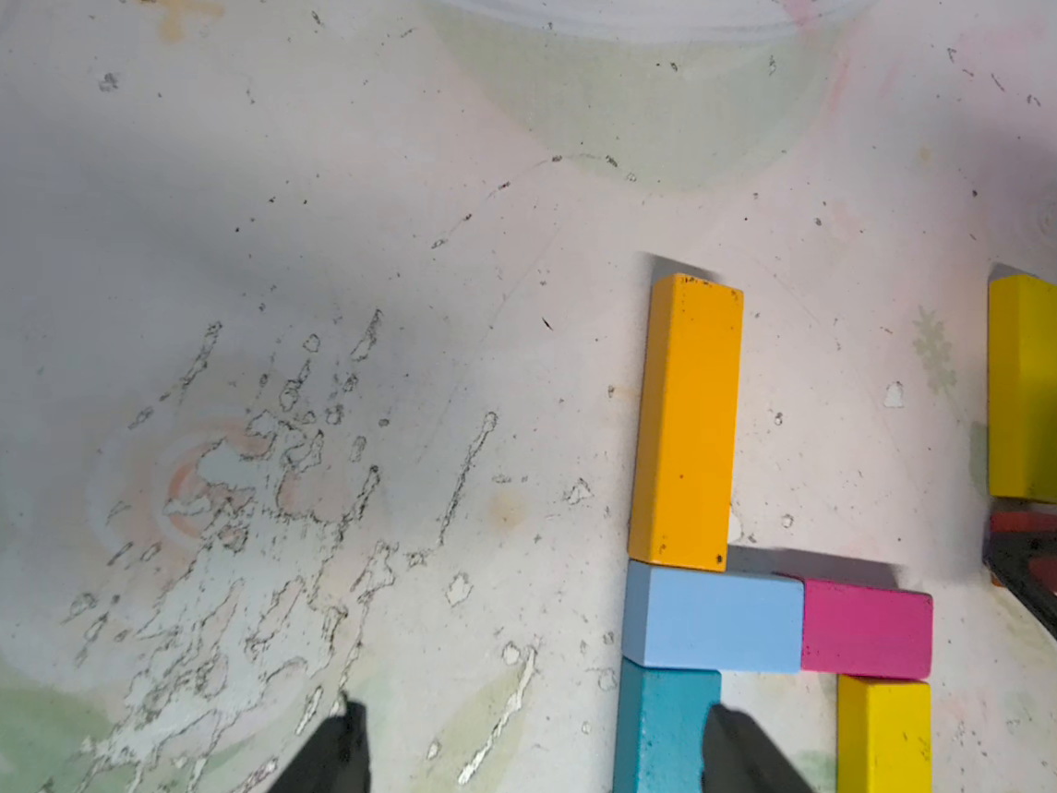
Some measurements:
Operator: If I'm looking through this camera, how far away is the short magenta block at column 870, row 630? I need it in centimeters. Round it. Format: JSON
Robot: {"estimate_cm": 22}
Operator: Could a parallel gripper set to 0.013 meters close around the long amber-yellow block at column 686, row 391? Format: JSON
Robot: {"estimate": false}
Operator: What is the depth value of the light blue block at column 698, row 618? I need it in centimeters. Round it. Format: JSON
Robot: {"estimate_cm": 20}
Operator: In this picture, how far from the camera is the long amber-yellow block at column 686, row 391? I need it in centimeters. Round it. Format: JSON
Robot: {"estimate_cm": 20}
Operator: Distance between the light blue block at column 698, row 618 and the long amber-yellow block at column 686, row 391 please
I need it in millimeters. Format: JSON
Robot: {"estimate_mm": 67}
